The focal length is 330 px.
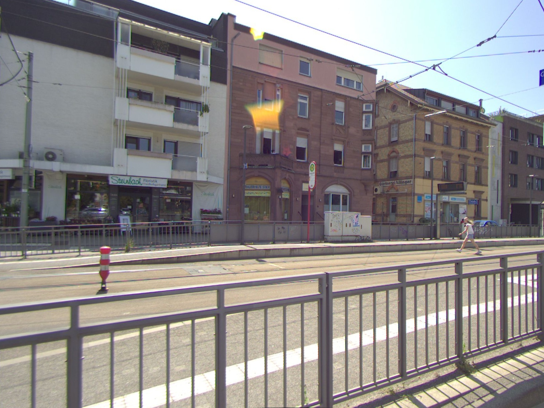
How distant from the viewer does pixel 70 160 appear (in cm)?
1814

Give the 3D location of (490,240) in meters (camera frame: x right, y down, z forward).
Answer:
(12.78, 2.08, 18.73)

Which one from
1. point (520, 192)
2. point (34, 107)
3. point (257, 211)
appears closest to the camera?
point (34, 107)

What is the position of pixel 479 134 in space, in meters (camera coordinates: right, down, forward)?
(24.98, -8.05, 38.62)

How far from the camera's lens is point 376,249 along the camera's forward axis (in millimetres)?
14057

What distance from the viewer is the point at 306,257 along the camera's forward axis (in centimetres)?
1118

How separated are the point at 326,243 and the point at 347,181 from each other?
16.7 m

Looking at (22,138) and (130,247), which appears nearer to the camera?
(130,247)

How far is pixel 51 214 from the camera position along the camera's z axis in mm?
18932

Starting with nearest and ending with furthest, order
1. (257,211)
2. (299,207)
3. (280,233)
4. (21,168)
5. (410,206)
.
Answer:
(280,233) → (21,168) → (257,211) → (299,207) → (410,206)

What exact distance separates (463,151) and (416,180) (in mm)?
9046

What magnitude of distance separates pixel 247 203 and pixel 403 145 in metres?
19.2

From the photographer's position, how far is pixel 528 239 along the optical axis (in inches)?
820

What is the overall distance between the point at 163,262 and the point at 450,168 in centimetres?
3529

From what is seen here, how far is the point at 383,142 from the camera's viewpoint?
36726 millimetres

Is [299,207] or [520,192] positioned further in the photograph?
[520,192]

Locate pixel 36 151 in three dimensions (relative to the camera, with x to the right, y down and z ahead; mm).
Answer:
(-12580, -2719, 18926)

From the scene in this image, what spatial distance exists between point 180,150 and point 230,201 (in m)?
4.70

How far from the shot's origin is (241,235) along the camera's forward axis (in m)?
13.9

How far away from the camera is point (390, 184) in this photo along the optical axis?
35.5m

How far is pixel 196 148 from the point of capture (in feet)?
75.5

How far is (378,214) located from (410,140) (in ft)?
27.7

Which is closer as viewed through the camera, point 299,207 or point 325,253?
point 325,253
